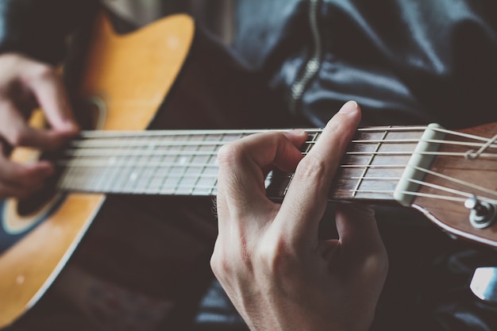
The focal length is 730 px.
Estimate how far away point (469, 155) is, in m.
0.351
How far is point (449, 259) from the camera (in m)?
0.458
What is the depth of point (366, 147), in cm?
38.6
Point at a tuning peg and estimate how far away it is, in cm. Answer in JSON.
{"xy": [480, 213], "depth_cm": 33.7}
